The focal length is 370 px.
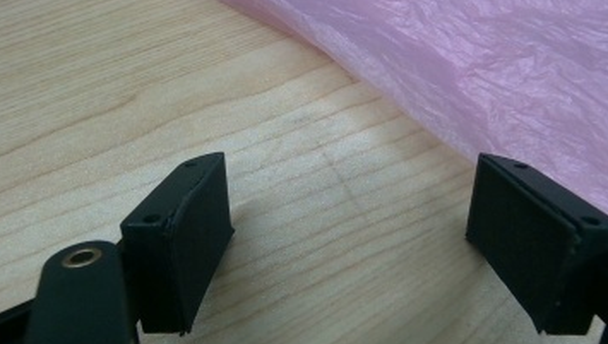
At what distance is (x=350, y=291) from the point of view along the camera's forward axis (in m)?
0.103

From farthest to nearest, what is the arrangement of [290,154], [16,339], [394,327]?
[290,154] > [394,327] > [16,339]

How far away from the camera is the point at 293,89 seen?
13.2 cm

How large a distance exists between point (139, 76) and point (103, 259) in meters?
0.093

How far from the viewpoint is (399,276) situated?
0.104 m

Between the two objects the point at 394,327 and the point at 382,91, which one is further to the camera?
the point at 382,91

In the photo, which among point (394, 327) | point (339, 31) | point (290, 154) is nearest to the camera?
point (394, 327)

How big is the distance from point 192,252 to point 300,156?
0.185 feet

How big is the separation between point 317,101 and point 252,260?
0.058m

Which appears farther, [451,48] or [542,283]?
[451,48]

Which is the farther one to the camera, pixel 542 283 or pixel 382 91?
pixel 382 91

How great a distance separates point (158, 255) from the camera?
65 millimetres

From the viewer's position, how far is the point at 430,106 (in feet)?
0.414

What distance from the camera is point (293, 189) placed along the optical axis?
0.380ft

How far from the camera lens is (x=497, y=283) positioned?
10.2 centimetres

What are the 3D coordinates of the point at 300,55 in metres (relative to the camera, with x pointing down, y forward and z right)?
(-0.043, 0.139, -0.001)

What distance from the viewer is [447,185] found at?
0.116 meters

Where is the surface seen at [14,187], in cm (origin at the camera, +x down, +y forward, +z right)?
(0.5, 11.7, -8.9)

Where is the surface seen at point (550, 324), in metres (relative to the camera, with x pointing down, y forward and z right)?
(0.029, 0.067, 0.046)

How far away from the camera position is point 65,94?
13.3cm

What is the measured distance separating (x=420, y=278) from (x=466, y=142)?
1.87 inches

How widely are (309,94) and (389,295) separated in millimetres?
71

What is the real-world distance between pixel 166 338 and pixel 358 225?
0.199 ft
